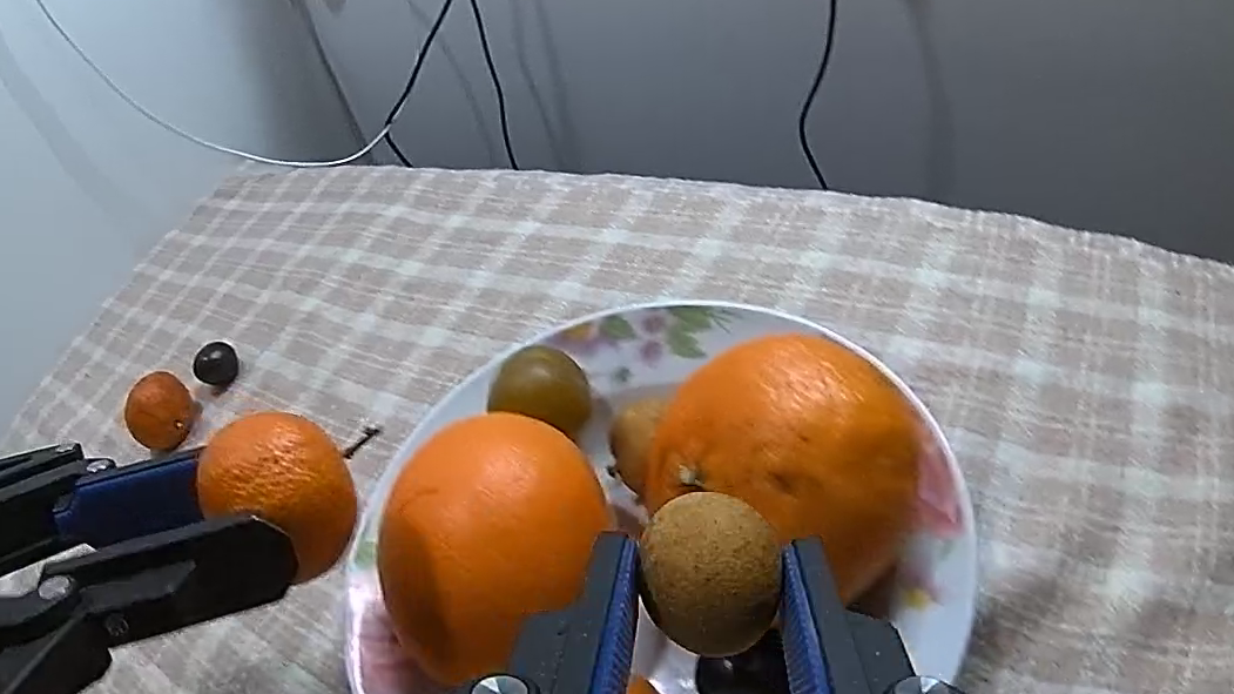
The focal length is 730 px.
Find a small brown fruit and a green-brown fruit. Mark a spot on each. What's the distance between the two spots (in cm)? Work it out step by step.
Small brown fruit: at (705, 571), depth: about 11.0 cm
Green-brown fruit: at (539, 383), depth: about 21.1 cm
Offset across the image: about 5.6 cm
Depth offset = 21.1 - 11.0 = 10.1 cm
Distance = sqrt(offset across the image^2 + depth offset^2) = sqrt(5.6^2 + 10.1^2) = 11.5 cm
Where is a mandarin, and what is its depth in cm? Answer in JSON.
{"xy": [277, 491], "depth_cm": 12.1}
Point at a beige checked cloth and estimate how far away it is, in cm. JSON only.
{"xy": [1166, 455], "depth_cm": 20.5}
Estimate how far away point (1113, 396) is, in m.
0.22
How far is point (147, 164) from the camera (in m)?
0.43
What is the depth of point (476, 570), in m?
0.16
